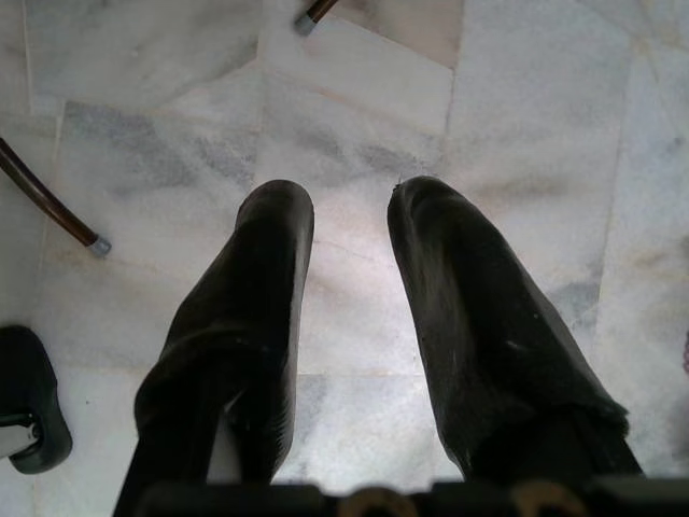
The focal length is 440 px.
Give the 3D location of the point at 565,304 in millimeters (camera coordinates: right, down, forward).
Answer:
(395, 95, 775)

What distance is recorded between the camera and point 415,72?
694 millimetres

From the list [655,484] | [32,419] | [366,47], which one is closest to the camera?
[655,484]

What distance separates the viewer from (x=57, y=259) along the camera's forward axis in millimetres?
597

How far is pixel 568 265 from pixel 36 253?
2.749 feet

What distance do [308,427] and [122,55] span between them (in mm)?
614

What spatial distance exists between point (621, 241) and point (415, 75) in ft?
1.59

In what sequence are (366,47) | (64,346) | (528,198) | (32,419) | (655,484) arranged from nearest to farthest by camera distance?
1. (655,484)
2. (32,419)
3. (64,346)
4. (366,47)
5. (528,198)

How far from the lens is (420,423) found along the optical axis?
70.8 cm

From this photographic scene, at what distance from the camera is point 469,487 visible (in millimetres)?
59

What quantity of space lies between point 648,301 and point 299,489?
950mm

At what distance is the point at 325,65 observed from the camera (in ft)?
2.19

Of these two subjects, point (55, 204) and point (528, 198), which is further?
point (528, 198)

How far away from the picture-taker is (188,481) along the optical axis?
68 mm

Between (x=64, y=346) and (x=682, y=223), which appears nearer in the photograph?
(x=64, y=346)

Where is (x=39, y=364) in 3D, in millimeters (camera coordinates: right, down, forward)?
(-405, 151, 579)

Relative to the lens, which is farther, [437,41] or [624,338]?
[624,338]

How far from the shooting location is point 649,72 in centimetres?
79.7

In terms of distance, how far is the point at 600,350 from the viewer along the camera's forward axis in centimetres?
79.2

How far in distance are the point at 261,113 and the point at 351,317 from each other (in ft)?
1.11

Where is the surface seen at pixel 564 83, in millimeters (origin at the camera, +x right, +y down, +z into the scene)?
(382, -290, 754)

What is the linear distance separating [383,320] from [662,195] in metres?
0.58

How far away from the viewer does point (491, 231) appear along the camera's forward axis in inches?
3.27
